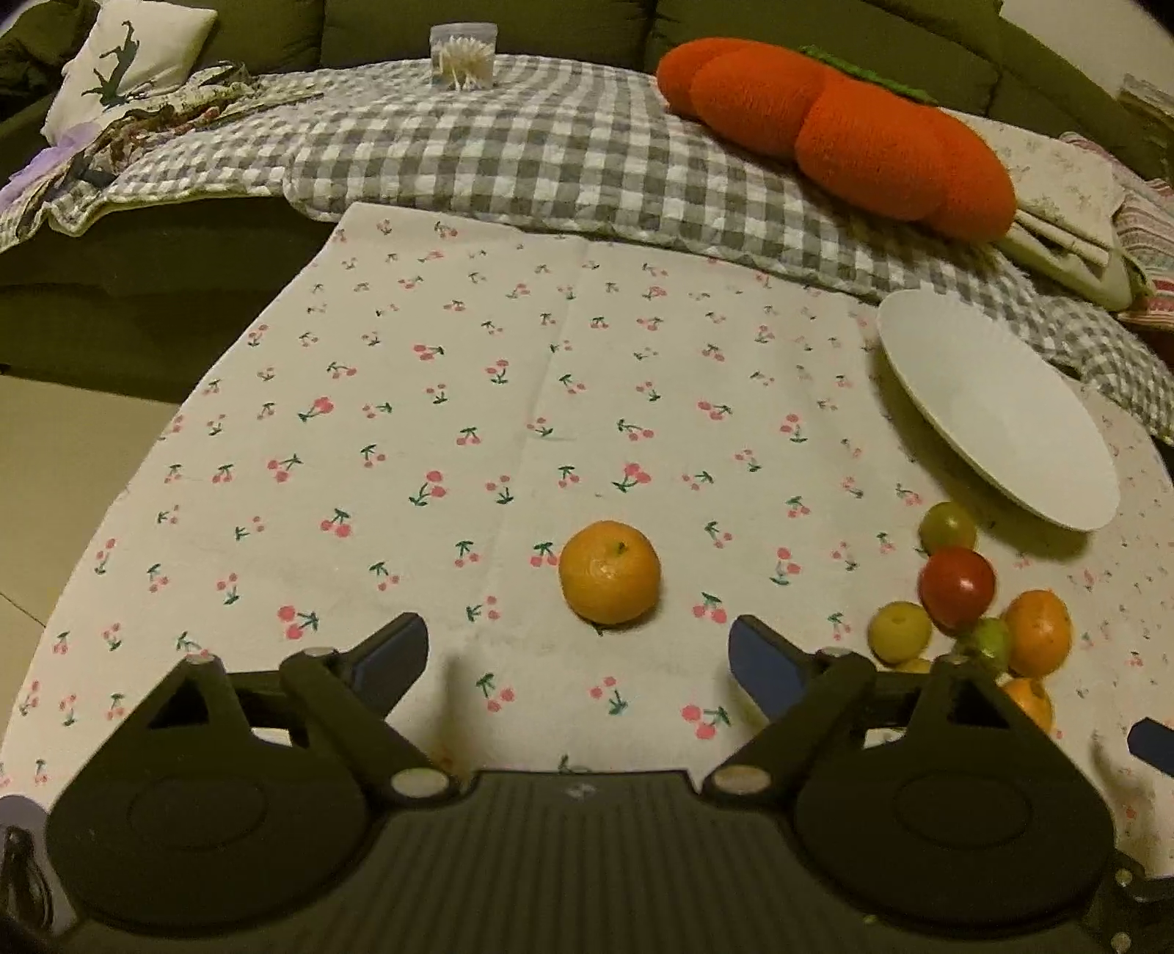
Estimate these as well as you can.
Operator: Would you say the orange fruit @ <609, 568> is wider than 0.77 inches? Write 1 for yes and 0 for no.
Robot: 1
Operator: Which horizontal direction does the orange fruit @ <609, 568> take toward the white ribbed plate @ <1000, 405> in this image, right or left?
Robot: Right.
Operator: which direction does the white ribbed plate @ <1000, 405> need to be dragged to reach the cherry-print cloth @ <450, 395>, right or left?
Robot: Left.
